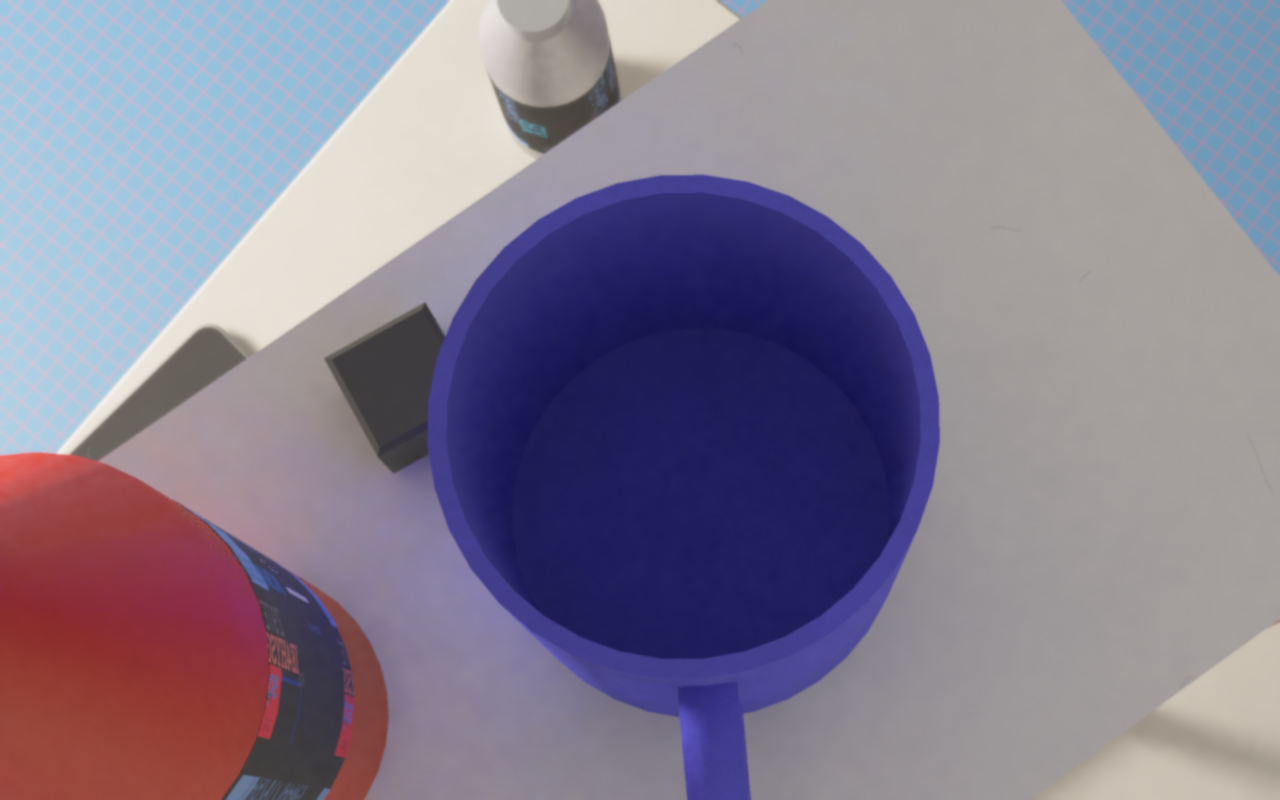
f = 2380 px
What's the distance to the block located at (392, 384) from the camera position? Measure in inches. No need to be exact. 18 in.
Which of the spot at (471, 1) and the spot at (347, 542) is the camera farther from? The spot at (471, 1).
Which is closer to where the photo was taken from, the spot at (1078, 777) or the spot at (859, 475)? The spot at (859, 475).
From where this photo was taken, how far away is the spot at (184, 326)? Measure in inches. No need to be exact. 44 in.
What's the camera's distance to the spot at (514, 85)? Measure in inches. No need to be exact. 40 in.
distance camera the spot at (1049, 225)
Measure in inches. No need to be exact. 19 in.
